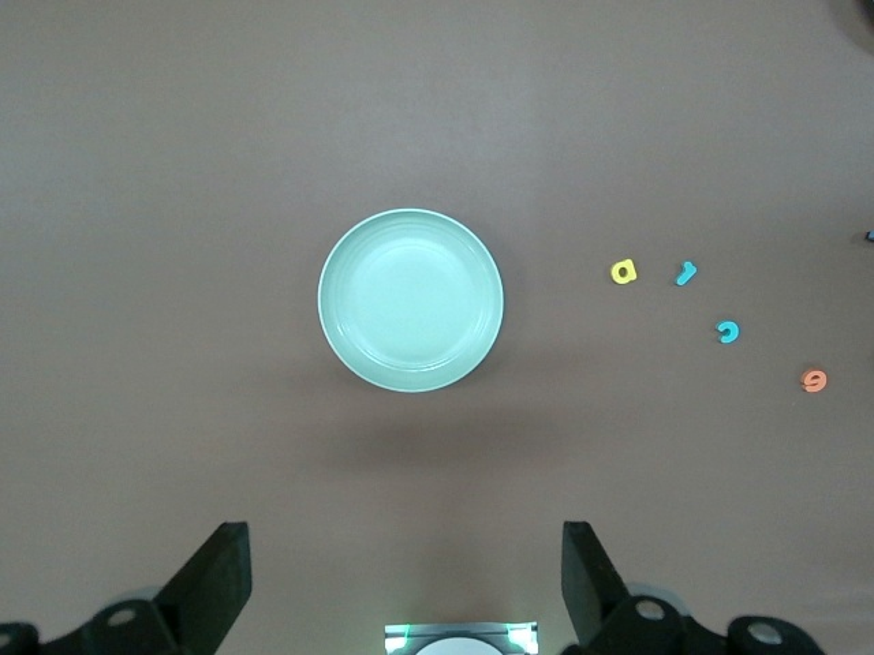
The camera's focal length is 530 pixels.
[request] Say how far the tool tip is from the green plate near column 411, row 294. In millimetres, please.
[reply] roughly 434 millimetres
